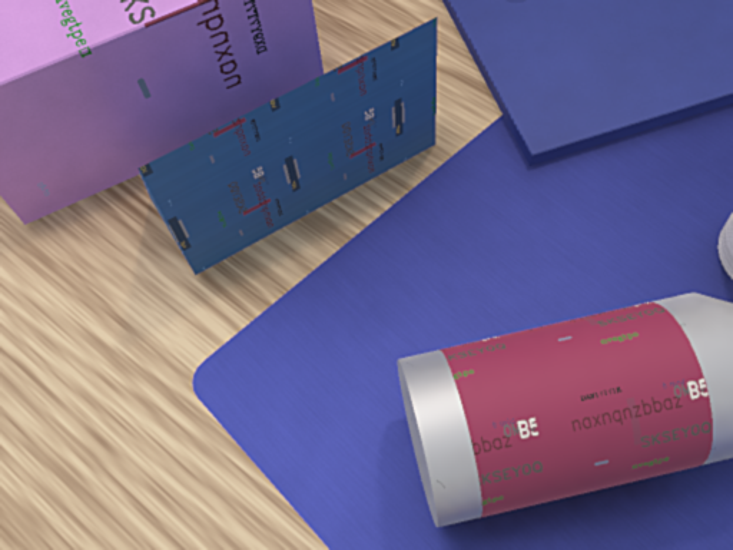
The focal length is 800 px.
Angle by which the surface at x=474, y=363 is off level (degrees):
29
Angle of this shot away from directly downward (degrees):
29
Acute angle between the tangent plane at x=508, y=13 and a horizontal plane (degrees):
0
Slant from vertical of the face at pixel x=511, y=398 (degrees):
85
